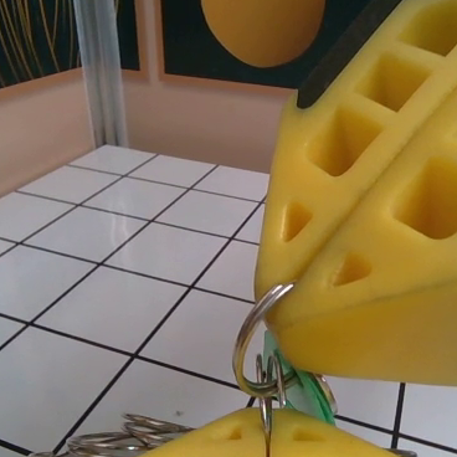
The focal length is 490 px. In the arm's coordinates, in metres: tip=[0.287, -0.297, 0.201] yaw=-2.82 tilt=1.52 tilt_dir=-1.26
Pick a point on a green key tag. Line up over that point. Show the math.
Green key tag: at (307, 398)
Where the gripper would land: (269, 433)
Offset right in the image ~ 0.007 m
Offset up in the image ~ 0.002 m
Image right, in the arm's axes = (cos(yaw), sin(yaw)) = (cos(-2.82), sin(-2.82)) = (-0.949, -0.316)
Image up, in the arm's axes = (-sin(yaw), cos(yaw)) = (0.316, -0.949)
Move = offset right * image right + offset up * image up = 0.007 * (-0.949, -0.316) + 0.002 * (0.316, -0.949) = (-0.006, -0.004) m
Goal = tip + move = (0.287, -0.297) + (-0.006, -0.004) = (0.281, -0.301) m
Distance to move = sqrt((-0.006)**2 + (-0.004)**2) = 0.007 m
Lined up already (within 0.02 m)? 0.007 < 0.02, so yes
